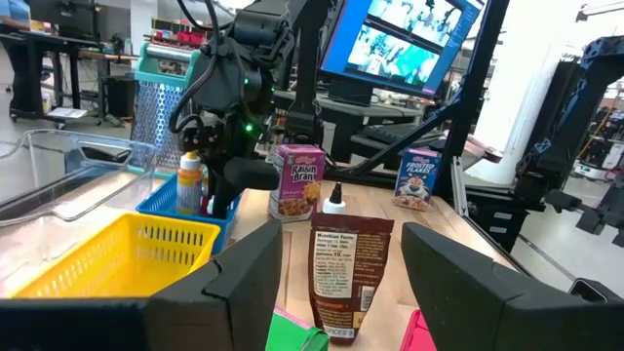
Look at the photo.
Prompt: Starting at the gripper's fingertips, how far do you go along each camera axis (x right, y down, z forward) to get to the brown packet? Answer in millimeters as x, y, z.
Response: (22, 36, 180)

